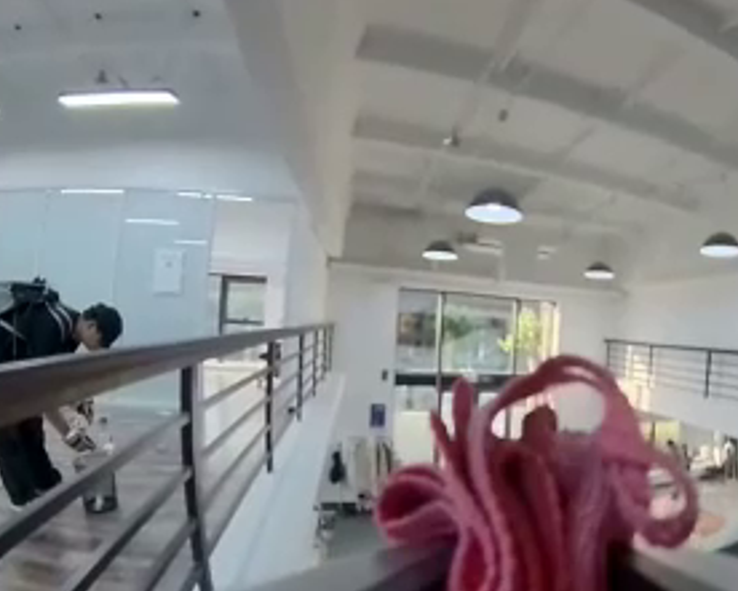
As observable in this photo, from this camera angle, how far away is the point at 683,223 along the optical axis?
5231mm

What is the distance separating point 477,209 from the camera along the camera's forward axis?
3474 millimetres

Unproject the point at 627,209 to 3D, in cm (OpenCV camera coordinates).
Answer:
(413.5, -155.0, 565.8)

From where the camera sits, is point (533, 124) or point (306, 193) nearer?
point (306, 193)

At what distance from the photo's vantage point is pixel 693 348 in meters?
4.792

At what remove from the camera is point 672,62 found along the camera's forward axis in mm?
2752

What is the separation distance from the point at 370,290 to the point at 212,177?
3.404m

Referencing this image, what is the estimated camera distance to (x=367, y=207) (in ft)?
24.032

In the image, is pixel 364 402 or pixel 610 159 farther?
pixel 364 402

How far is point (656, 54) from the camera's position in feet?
8.985

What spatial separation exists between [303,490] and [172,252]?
3.134m

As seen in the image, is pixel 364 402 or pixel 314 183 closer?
pixel 314 183

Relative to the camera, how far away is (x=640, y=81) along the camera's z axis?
3147mm

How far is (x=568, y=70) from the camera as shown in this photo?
3.397 m

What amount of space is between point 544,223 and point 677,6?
181.40 inches

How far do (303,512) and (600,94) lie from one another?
4.544 metres

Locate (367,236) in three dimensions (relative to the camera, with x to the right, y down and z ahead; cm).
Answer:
(-3.8, -103.5, 729.4)

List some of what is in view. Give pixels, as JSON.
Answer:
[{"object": "cloth", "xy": [528, 520]}]
